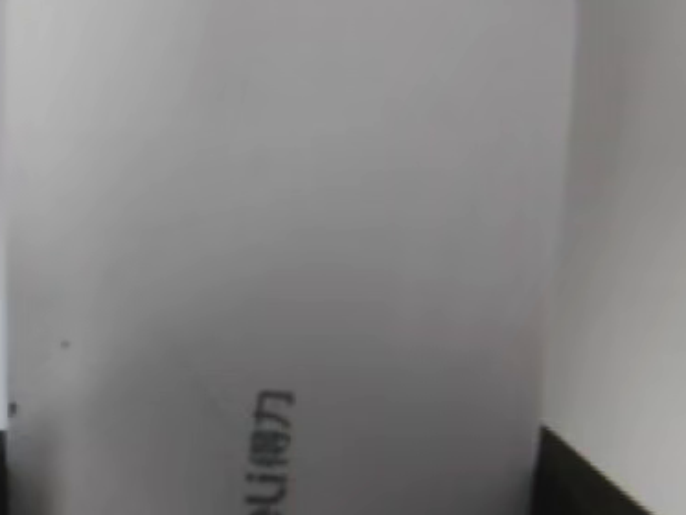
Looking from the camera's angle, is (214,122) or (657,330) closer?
(214,122)

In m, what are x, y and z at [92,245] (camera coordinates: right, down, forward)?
(-0.027, -0.001, 0.096)

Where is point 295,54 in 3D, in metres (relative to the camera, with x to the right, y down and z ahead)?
(-0.005, -0.021, 0.096)

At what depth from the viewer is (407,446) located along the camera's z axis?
101mm

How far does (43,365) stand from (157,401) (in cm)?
1.3

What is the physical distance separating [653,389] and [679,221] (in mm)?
35

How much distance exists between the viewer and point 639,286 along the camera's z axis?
0.187 meters

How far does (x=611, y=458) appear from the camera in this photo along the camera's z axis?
193 mm

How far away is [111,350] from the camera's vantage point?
0.097 meters

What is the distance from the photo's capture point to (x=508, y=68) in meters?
0.100

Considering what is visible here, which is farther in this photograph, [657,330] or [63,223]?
[657,330]

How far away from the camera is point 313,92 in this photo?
0.096 meters

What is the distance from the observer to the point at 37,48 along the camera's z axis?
0.094 meters

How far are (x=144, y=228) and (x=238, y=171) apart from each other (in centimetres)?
1.2

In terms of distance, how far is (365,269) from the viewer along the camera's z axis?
0.322 feet

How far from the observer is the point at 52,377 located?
0.097m

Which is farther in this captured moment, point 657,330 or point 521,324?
point 657,330

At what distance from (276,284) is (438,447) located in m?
0.026

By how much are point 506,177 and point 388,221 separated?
14 millimetres

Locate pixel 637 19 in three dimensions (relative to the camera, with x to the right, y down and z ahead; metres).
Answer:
(0.055, -0.044, 0.177)

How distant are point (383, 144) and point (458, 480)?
3.9 centimetres
